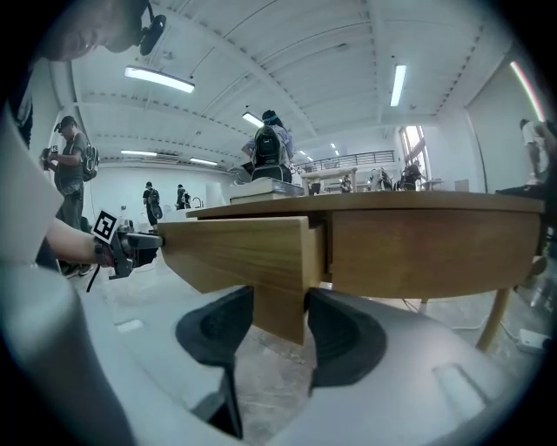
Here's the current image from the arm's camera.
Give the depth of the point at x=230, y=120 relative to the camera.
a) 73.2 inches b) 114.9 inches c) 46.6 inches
b) 114.9 inches
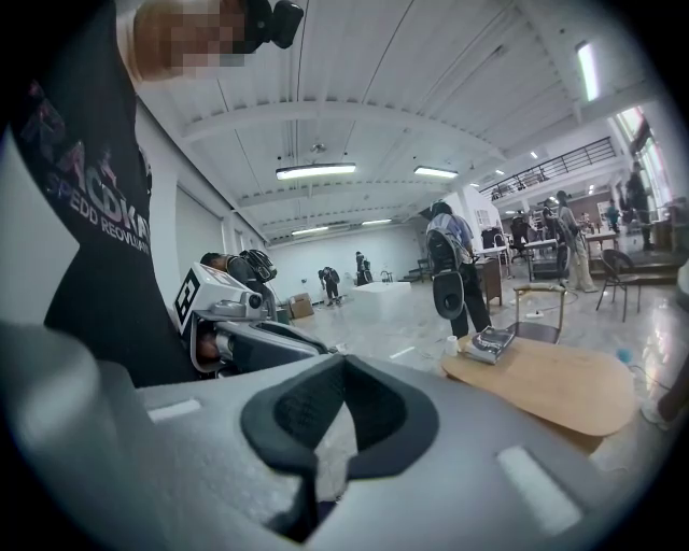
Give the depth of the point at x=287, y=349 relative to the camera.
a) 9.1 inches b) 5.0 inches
b) 5.0 inches
